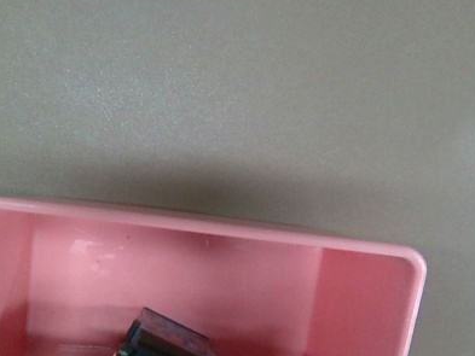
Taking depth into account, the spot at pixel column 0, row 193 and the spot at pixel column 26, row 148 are 0.9 inches apart.
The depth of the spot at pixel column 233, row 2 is 7.9 inches.
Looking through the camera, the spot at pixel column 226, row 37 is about 7.9 inches away.
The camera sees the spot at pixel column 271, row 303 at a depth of 8.3 inches.
